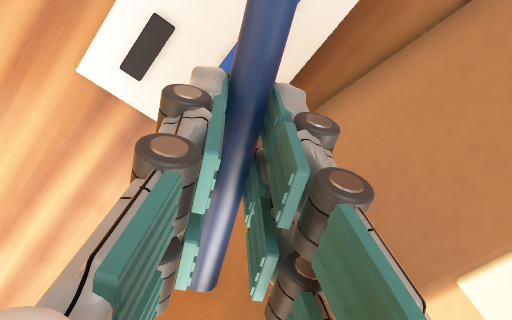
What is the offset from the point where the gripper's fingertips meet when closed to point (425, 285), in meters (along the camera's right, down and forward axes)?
(0.067, 0.045, 0.001)

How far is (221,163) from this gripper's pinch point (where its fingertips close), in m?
0.009

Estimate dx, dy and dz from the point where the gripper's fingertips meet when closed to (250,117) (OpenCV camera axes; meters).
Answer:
(0.005, -0.014, -0.003)

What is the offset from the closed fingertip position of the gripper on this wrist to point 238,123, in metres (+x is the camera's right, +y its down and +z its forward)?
(0.001, -0.012, -0.002)

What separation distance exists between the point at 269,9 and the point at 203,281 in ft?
0.380

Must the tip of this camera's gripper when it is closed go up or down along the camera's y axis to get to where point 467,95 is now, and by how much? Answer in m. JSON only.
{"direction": "up", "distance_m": 0.030}

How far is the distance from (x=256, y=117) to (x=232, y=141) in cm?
1.2

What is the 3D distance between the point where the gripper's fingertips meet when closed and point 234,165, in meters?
0.007

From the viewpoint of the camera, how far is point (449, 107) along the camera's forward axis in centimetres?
20.8

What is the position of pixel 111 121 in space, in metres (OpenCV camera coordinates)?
(-0.104, -0.028, 0.304)

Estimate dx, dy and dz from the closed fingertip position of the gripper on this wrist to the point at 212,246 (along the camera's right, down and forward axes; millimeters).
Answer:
(-11, 36, 25)

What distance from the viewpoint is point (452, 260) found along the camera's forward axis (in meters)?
0.149

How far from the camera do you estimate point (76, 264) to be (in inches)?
2.60

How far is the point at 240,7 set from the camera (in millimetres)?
265

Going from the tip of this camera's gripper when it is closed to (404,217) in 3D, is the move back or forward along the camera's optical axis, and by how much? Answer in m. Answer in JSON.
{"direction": "forward", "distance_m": 0.029}

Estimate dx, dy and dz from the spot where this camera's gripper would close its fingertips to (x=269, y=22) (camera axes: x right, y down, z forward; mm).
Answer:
(11, -41, -19)

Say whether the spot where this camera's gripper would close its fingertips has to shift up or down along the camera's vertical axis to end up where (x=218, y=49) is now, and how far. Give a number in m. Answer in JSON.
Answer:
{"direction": "up", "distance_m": 0.071}

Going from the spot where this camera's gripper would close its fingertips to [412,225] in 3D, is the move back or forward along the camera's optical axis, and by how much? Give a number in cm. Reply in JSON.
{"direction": "forward", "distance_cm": 2.3}

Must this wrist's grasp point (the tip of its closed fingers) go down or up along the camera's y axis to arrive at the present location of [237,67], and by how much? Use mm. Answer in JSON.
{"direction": "up", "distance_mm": 30}
